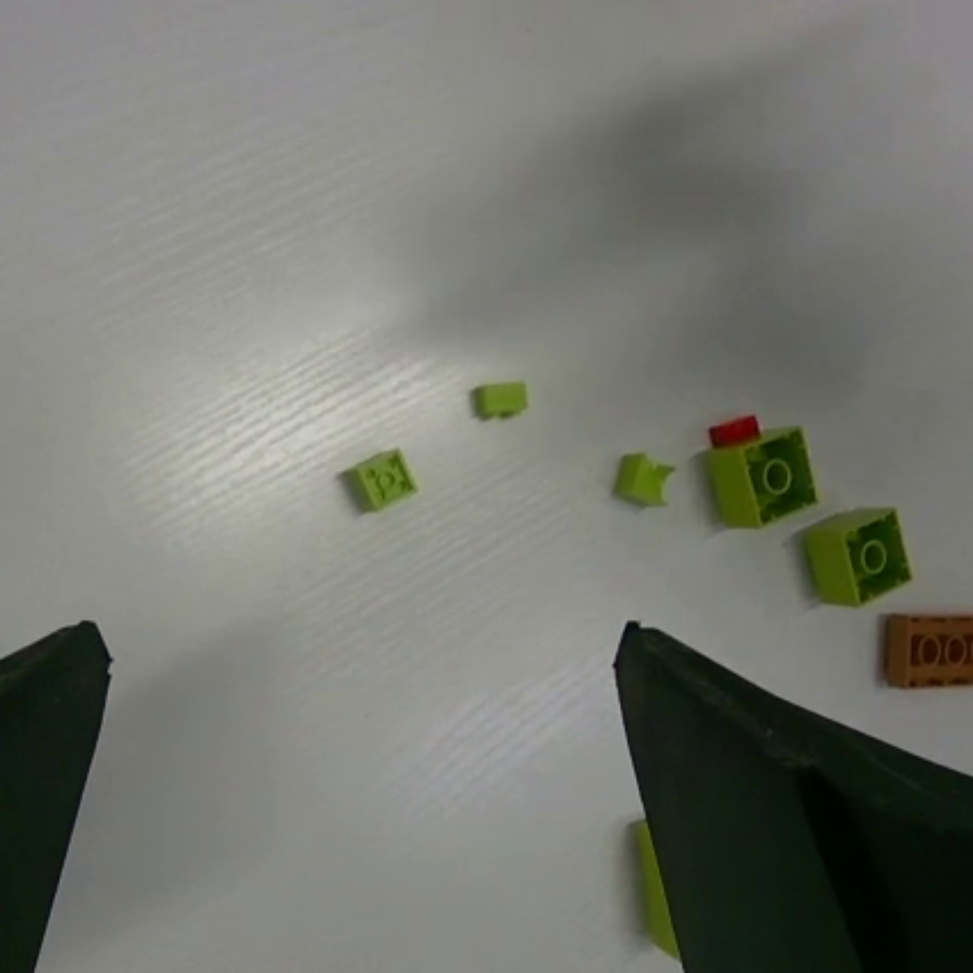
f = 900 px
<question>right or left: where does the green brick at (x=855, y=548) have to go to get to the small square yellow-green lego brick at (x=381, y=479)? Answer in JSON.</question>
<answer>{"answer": "left"}</answer>
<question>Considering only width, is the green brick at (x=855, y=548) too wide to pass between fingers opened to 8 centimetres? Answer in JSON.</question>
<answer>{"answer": false}</answer>
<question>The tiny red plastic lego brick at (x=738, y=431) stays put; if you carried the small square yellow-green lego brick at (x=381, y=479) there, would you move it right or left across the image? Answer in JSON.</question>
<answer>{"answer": "right"}</answer>
